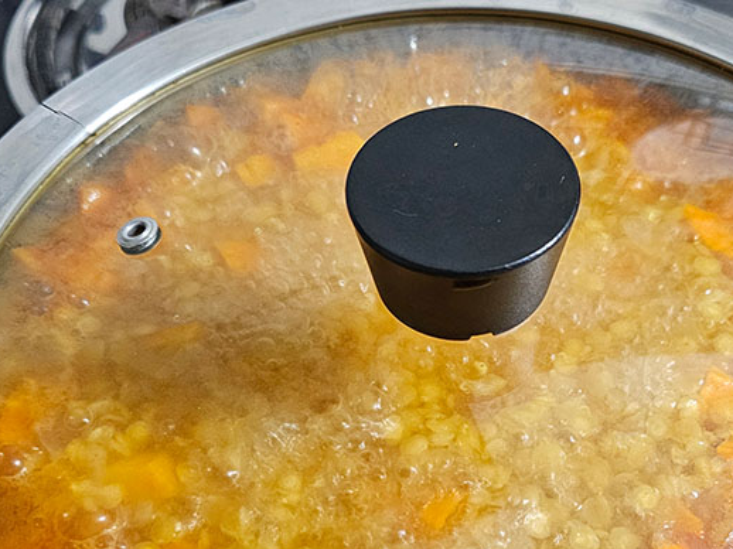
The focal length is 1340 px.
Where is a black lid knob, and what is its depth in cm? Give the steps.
Location: (463, 215)
Edges: (453, 338), (471, 106)
Apparent span = sqrt((471 - 453)**2 + (338 - 106)**2) = 233 px
Actual span ~ 4.9 cm
Distance = focal length * actual span / apparent span = 1340 * 4.9 / 233 = 28.2 cm
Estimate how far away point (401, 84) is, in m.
0.374
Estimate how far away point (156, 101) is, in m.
0.364
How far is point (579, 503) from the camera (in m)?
0.302
